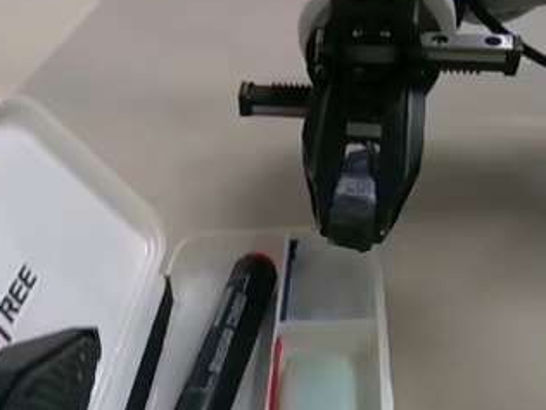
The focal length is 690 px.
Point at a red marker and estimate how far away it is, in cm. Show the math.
Position in the image: (209, 393)
Opposite edges: (183, 387), (232, 405)
Apparent size = √((232 − 183)² + (405 − 387)²) = 52 px
Actual size ≈ 1.7 cm
Distance from the camera = focal length × actual size ÷ apparent size = 690 × 1.7 ÷ 52 = 22.6 cm
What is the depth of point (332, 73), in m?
0.262
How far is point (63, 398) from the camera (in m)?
0.088
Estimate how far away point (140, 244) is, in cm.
28.4
